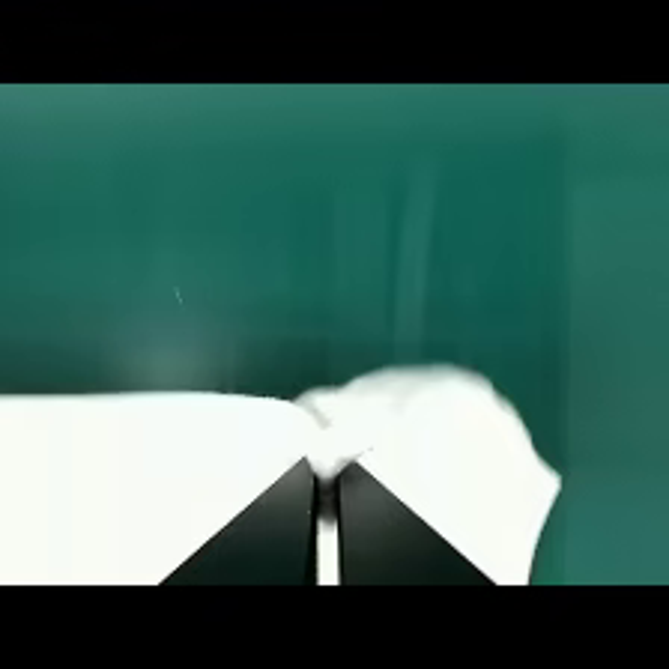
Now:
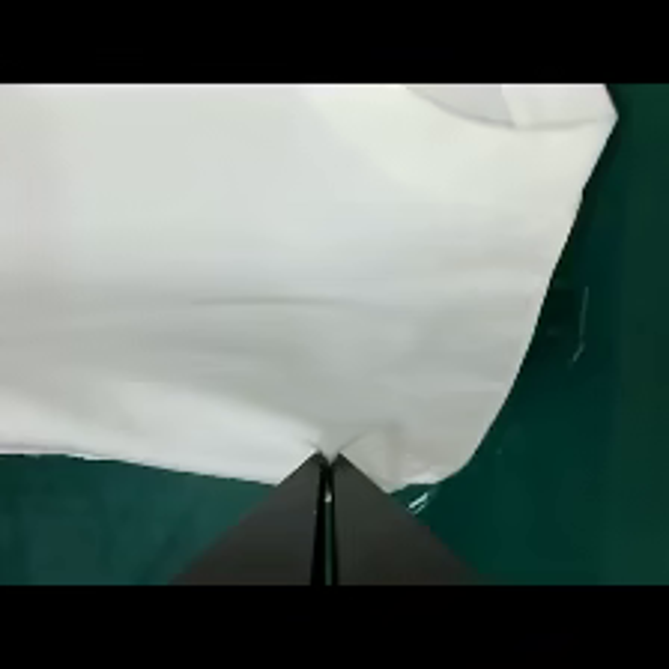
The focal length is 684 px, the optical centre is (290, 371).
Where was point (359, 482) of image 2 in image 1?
on the gripper
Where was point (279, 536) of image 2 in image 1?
on the gripper
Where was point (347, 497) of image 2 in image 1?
on the gripper
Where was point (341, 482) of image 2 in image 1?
on the gripper
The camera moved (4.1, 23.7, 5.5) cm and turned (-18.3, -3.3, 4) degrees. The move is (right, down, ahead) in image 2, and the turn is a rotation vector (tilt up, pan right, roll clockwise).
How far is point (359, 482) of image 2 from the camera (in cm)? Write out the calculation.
In image 1: it moves with the camera, so can't triangulate
Depth ≈ 14.6 cm
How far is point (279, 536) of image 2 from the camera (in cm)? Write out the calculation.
In image 1: it moves with the camera, so can't triangulate
Depth ≈ 11.9 cm
